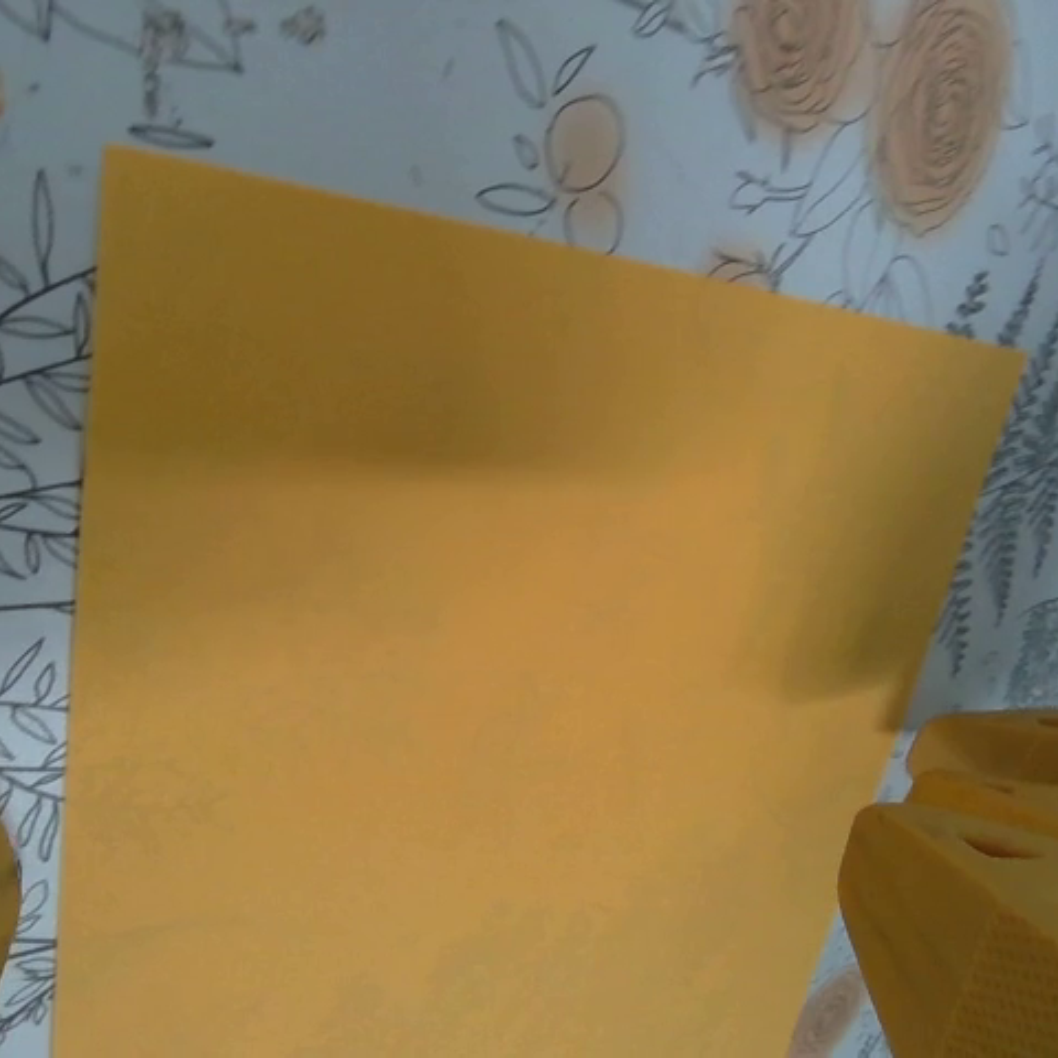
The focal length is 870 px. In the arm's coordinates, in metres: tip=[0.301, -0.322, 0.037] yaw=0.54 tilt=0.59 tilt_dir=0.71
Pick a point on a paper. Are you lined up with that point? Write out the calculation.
Paper: at (519, 563)
Going straight down, the gripper lands at: (315, 739)
Error right in the image ≈ 0.033 m
Error up in the image ≈ 0.018 m
Image right, in the arm's axes = (cos(yaw), sin(yaw)) = (cos(0.54), sin(0.54)) = (0.858, 0.514)
Image up, in the arm's axes = (-sin(yaw), cos(yaw)) = (-0.514, 0.858)
Move = error right × image right + error up × image up = 0.033 × (0.858, 0.514) + 0.018 × (-0.514, 0.858) = (0.019, 0.032) m
New position = tip + move = (0.301, -0.322) + (0.019, 0.032) = (0.320, -0.290) m
Distance to move = √(0.019² + 0.032²) = 0.037 m
Lined up (within 0.02 m)? 0.037 ≥ 0.02, so no
